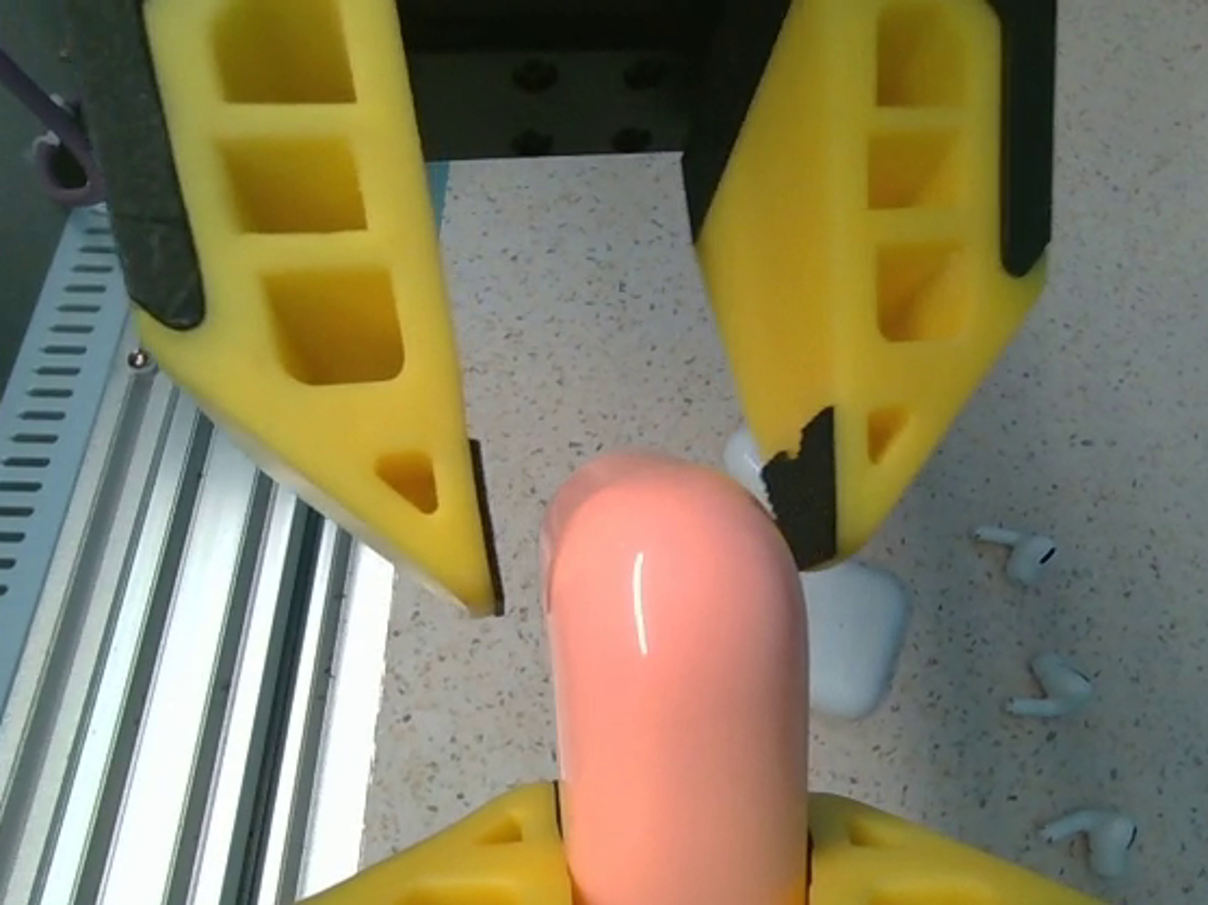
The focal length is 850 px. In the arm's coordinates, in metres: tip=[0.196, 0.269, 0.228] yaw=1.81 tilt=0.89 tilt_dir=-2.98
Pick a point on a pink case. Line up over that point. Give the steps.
Pink case: pixel (678, 652)
Going straight down, the gripper lands at: (693, 843)
Gap right in the image ≈ -0.004 m
Gap up in the image ≈ 0.011 m
Image right, in the arm's axes = (cos(yaw), sin(yaw)) = (cos(1.81), sin(1.81)) = (-0.237, 0.972)
Image up, in the arm's axes = (-sin(yaw), cos(yaw)) = (-0.972, -0.237)
Move = gap right * image right + gap up * image up = -0.004 * (-0.237, 0.972) + 0.011 * (-0.972, -0.237) = (-0.010, -0.006) m
Goal = tip + move = (0.196, 0.269) + (-0.010, -0.006) = (0.186, 0.263) m
Distance to move = sqrt((-0.010)^2 + (-0.006)^2) = 0.012 m
Lined up before the move (within 0.02 m)? 0.012 < 0.02, so yes
